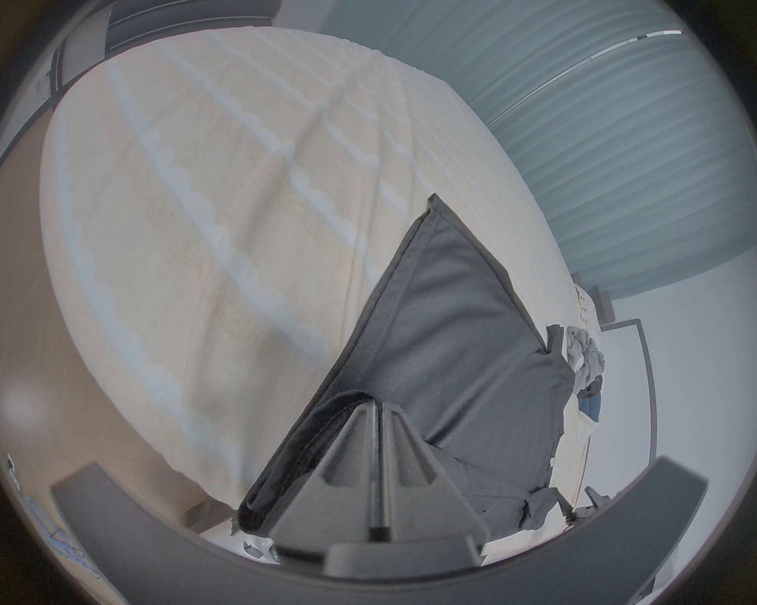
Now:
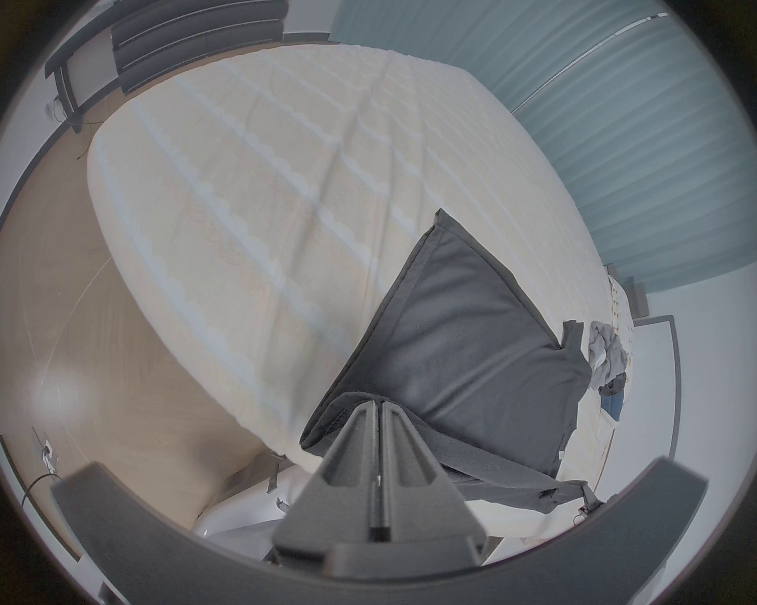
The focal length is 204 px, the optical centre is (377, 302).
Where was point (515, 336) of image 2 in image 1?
[511, 340]
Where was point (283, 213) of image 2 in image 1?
[243, 168]
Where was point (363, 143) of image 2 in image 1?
[349, 116]
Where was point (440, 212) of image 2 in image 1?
[434, 197]
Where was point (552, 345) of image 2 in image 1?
[541, 350]
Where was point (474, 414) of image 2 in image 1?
[479, 433]
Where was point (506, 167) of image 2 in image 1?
[488, 171]
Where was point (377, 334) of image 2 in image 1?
[365, 338]
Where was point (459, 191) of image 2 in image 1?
[448, 182]
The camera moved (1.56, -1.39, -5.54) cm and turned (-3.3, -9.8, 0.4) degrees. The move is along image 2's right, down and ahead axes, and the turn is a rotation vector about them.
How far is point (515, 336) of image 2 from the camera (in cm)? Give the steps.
Match in image 1: (511, 340)
Lens distortion: too large to triangulate
Depth by eye ≈ 26.7 cm
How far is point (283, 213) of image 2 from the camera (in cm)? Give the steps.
Match in image 1: (243, 168)
Lens distortion: too large to triangulate
Depth by eye ≈ 17.2 cm
